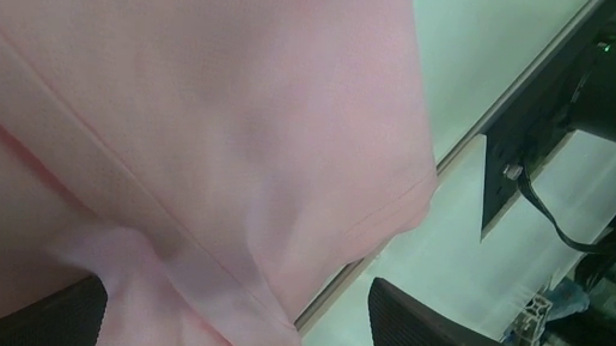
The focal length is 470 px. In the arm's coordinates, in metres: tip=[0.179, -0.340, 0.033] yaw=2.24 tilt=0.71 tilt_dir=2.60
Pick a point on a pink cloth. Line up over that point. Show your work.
Pink cloth: at (184, 120)
Where the gripper would land: (196, 252)
Offset right in the picture ≈ 0.004 m
Offset up in the picture ≈ 0.045 m
Picture right, in the arm's axes = (cos(yaw), sin(yaw)) = (cos(2.24), sin(2.24)) = (-0.620, 0.784)
Picture up, in the arm's axes = (-sin(yaw), cos(yaw)) = (-0.784, -0.620)
Move = offset right × picture right + offset up × picture up = 0.004 × (-0.620, 0.784) + 0.045 × (-0.784, -0.620) = (-0.038, -0.025) m
Target = tip + move = (0.179, -0.340) + (-0.038, -0.025) = (0.141, -0.365) m
Length of the move = √((-0.038)² + (-0.025)²) = 0.045 m
Already lined up (within 0.02 m)? 0.045 ≥ 0.02, so no
